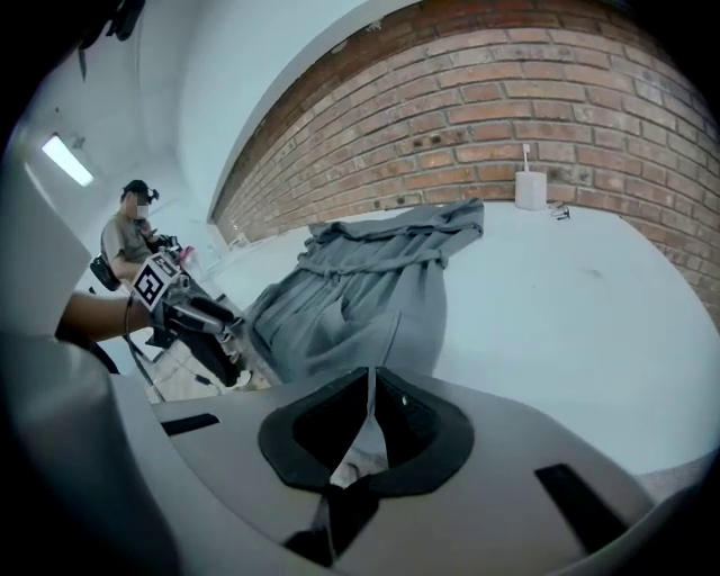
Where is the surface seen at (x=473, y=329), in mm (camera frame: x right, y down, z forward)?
(102, 41, 150)

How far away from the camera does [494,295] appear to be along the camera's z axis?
0.564ft

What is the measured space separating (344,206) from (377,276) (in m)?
0.637

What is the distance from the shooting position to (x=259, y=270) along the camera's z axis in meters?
0.514

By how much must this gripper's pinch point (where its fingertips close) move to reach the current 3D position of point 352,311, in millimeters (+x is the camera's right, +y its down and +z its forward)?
(-13, -24, 98)

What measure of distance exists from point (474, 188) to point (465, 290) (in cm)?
44.7

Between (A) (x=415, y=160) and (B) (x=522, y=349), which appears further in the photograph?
(A) (x=415, y=160)

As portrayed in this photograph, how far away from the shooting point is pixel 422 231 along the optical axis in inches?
13.19

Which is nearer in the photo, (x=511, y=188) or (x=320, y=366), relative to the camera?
(x=320, y=366)

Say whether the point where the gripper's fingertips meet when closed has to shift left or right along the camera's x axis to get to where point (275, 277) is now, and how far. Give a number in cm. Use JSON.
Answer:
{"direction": "left", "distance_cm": 22.9}

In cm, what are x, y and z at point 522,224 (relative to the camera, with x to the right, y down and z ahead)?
(32.8, -13.4, 27.7)

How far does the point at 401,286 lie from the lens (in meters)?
0.203

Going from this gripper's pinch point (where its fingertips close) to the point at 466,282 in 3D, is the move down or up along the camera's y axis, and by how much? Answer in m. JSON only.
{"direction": "up", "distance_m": 0.058}

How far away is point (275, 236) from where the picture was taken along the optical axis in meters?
1.241

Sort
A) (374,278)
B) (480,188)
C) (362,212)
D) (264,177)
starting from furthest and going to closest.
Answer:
(264,177) > (362,212) > (480,188) > (374,278)

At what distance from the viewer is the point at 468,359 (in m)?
0.129

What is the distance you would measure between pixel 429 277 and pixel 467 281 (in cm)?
5.4

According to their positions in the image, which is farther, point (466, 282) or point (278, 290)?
point (278, 290)

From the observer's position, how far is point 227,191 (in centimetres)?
135.7

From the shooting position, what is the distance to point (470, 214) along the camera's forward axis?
0.332m

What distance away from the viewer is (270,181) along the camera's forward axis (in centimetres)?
92.2

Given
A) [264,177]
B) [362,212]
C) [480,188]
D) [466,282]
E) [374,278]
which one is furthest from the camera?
[264,177]

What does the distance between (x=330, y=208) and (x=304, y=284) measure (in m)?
0.637

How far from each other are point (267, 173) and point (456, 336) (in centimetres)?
131.2

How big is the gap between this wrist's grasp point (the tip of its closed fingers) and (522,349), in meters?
0.142

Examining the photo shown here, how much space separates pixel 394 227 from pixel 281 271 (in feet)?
0.983

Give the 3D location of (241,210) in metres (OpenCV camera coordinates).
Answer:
(-1.317, -0.786, 1.425)
